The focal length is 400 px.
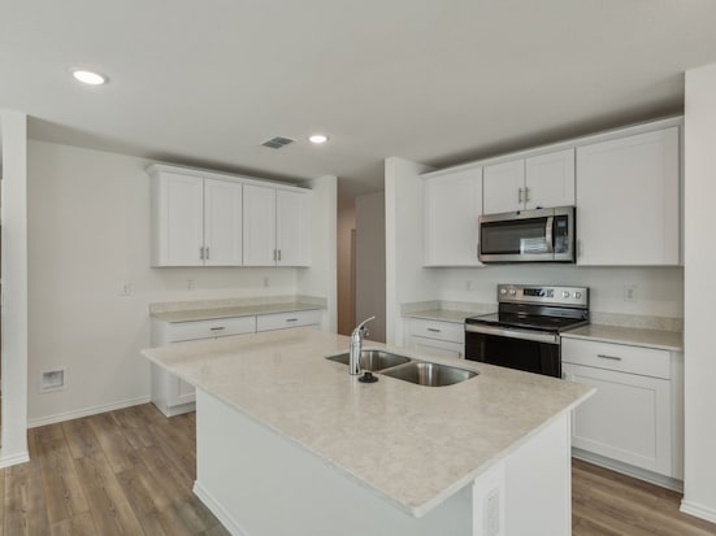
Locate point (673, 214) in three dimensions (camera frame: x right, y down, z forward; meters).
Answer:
(1.96, -0.33, 2.52)

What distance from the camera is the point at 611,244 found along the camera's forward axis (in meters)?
2.80

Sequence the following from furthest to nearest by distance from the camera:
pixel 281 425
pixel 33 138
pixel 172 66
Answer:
1. pixel 33 138
2. pixel 172 66
3. pixel 281 425

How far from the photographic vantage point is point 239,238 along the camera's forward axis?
4.13 m

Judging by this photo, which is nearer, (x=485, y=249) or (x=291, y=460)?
(x=291, y=460)

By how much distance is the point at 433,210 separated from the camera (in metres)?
3.90

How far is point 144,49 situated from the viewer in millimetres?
1890

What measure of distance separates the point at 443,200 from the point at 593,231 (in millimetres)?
1322

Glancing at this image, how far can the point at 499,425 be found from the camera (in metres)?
1.22

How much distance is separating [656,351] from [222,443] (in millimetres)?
2500

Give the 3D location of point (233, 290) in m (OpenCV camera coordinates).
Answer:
(-1.39, 0.25, 4.46)

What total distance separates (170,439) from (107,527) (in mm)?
1017

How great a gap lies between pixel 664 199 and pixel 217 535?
320cm

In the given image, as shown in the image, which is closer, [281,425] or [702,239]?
[281,425]

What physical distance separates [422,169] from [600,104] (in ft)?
5.68

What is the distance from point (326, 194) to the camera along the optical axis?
4586 millimetres

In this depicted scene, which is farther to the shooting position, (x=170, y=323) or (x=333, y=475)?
(x=170, y=323)

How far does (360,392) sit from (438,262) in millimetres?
2502

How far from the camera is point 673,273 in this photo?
280 centimetres

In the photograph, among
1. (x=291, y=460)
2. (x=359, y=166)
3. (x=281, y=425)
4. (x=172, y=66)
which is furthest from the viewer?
(x=359, y=166)

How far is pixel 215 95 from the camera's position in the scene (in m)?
2.42

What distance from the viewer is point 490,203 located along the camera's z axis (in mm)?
3439

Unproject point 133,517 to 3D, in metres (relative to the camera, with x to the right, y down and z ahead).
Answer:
(-1.17, 1.30, 2.08)
